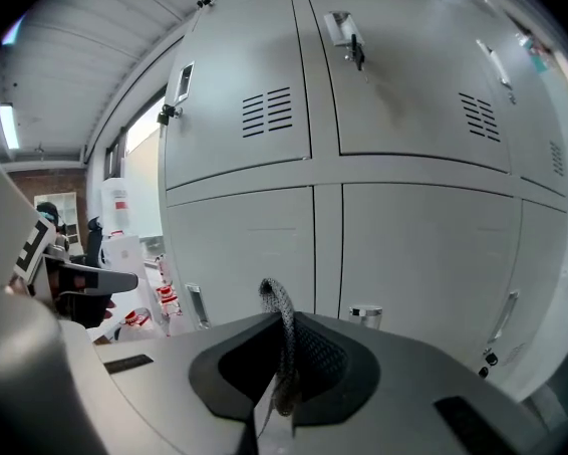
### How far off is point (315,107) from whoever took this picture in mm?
149 mm

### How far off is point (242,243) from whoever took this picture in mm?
200 mm

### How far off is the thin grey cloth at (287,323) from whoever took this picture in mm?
92 mm

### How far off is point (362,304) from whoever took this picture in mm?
160 mm

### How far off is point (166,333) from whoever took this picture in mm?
611 mm

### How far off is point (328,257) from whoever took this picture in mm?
166 mm

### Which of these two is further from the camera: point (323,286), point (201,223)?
point (201,223)

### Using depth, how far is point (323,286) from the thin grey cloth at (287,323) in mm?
93 mm

